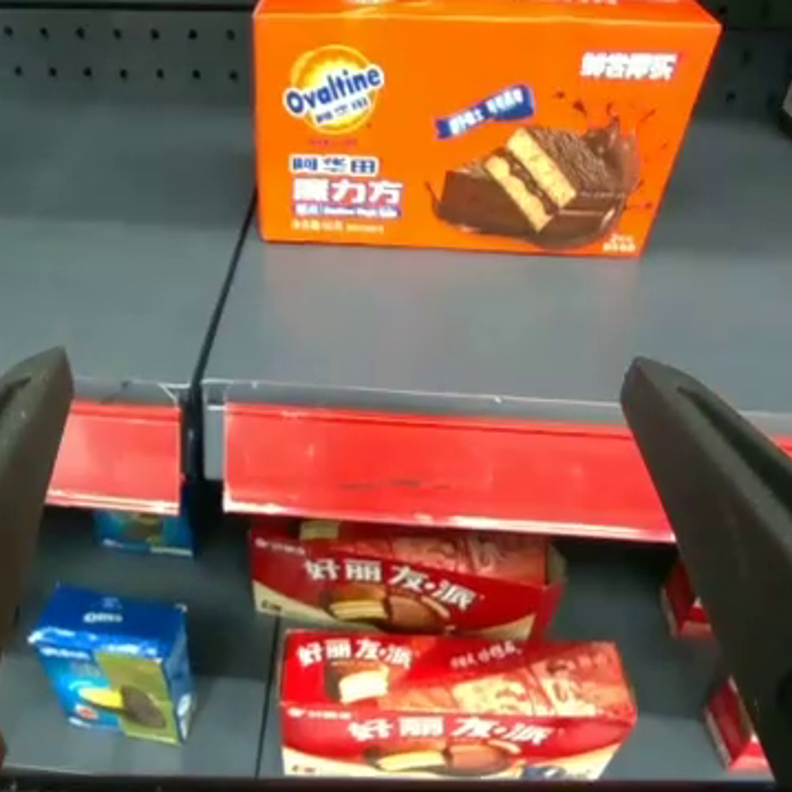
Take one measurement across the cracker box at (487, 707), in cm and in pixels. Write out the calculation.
True size ~ 22.4 cm
Edges: (280, 702), (635, 711)
Size in pixels = sqrt((635 - 280)**2 + (711 - 702)**2) = 355 px
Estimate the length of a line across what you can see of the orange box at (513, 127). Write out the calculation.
True size ~ 16.4 cm
Edges: (257, 127), (685, 127)
Size in pixels = 685 - 257 = 428 px
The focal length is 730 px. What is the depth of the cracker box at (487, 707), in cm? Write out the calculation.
Distance from the camera = focal length * true size / size in pixels = 730 * 22.4 / 355 = 46.1 cm
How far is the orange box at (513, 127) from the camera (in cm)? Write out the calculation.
Distance from the camera = focal length * true size / size in pixels = 730 * 16.4 / 428 = 28.0 cm
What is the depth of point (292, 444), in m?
0.251
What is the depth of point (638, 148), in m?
0.283
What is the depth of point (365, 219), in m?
0.312
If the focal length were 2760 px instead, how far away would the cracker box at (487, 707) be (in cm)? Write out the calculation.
Distance from the camera = focal length * true size / size in pixels = 2760 * 22.4 / 355 = 174.2 cm
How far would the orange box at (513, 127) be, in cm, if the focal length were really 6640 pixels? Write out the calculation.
Distance from the camera = focal length * true size / size in pixels = 6640 * 16.4 / 428 = 254.4 cm
